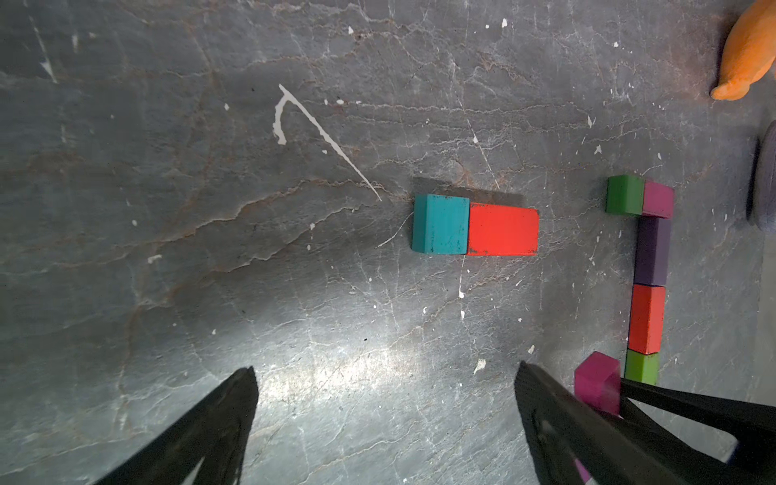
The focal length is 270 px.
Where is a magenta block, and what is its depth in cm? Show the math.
Pixel: (596, 388)
Opposite edges: (574, 382), (620, 384)
Apparent size = √((620 − 574)² + (384 − 382)²) = 46 px
Physical size ≈ 2.8 cm
Distance = focal length × physical size / apparent size = 270 × 2.8 / 46 = 16.4 cm
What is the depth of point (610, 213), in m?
0.246
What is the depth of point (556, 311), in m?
0.219
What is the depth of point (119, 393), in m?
0.106
